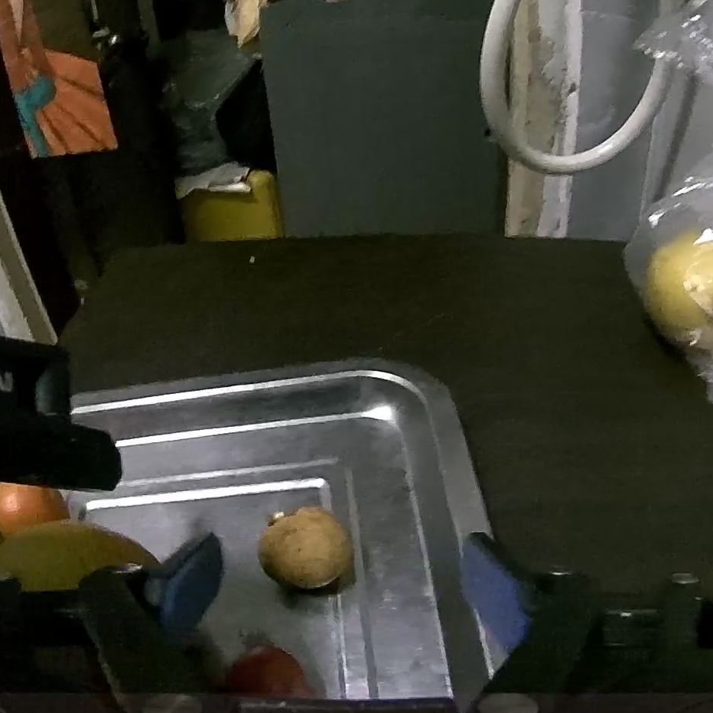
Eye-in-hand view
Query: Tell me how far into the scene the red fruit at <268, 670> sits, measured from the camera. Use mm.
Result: 147
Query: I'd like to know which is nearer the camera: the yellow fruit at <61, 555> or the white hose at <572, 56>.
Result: yellow fruit
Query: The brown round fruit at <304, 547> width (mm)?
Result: 31
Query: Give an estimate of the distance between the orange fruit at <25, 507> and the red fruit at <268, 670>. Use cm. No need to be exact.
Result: 11
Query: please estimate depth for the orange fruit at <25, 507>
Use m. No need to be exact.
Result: 0.18
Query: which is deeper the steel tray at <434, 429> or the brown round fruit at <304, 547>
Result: steel tray
